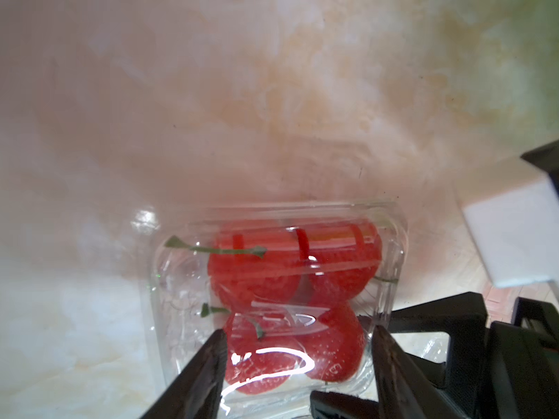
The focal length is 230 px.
Query: I'd like the distance from the camera to point (98, 357).
Result: about 0.121 m
Query: I'd like the distance from the camera to point (280, 124).
Result: about 0.102 m
Query: I'd like the distance from the camera to point (345, 153).
Result: about 0.115 m
